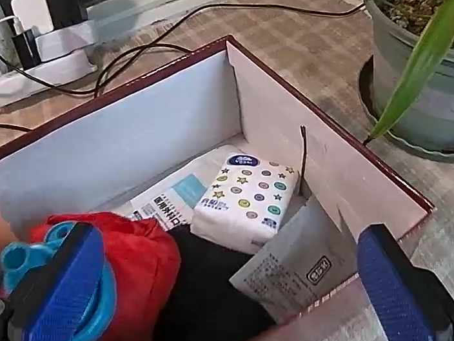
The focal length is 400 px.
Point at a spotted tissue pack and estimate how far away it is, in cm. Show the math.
Location: (250, 193)
Endpoints: (208, 187), (285, 218)
Span in pixels = sqrt((285 - 208)^2 + (218 - 187)^2) = 83 px
True span: about 5.1 cm
Distance = focal length * true span / span in pixels = 400 * 5.1 / 83 = 24.6 cm
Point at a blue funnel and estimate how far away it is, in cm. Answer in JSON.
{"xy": [20, 259], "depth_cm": 14.8}
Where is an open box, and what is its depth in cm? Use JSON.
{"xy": [395, 185], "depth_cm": 18.1}
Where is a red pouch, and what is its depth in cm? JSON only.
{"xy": [137, 256], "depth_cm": 18.9}
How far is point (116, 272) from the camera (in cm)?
18.0
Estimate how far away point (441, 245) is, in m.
0.25
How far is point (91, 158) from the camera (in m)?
0.28
